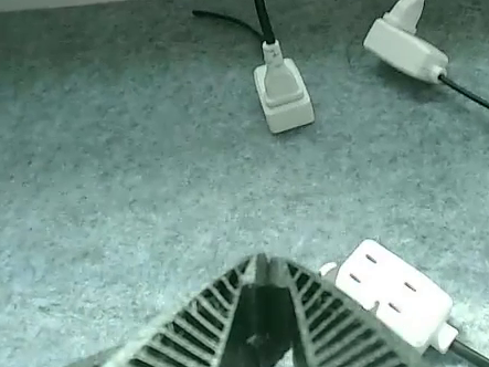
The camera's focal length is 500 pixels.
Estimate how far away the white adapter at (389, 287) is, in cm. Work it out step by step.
Actual size ≈ 5.5 cm
Endpoints: (350, 256), (453, 339)
Size in pixels = √((453 − 350)² + (339 − 256)²) = 132 px
Distance = focal length × actual size / size in pixels = 500 × 5.5 / 132 = 20.8 cm
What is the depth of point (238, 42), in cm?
38.3
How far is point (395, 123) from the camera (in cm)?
30.1
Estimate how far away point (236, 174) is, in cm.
30.2
